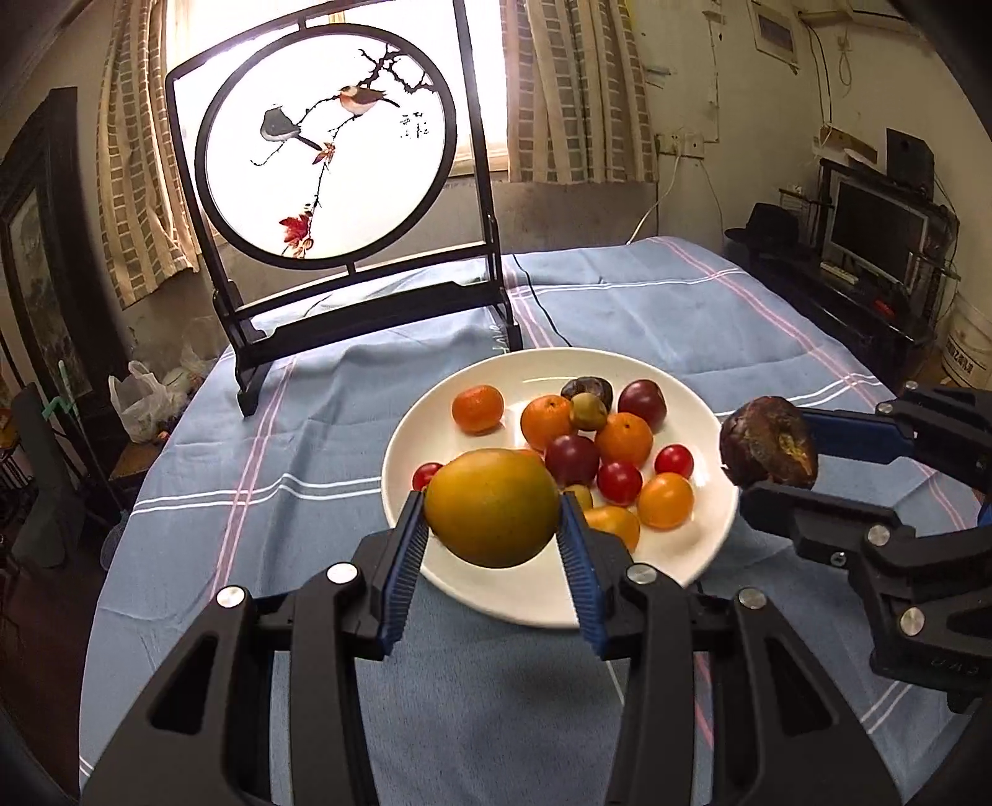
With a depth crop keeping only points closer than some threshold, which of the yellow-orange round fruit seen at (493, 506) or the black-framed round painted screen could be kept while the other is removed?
The yellow-orange round fruit

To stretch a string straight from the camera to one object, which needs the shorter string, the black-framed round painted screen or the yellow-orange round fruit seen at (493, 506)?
The yellow-orange round fruit

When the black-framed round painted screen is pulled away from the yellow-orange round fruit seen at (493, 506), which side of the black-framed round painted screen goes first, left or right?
Left

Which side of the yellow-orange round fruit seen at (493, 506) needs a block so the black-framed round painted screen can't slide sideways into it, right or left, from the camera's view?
Left

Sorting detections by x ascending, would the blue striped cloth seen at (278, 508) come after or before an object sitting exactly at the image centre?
Before

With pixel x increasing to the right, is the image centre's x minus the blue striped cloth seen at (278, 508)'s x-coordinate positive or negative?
Positive

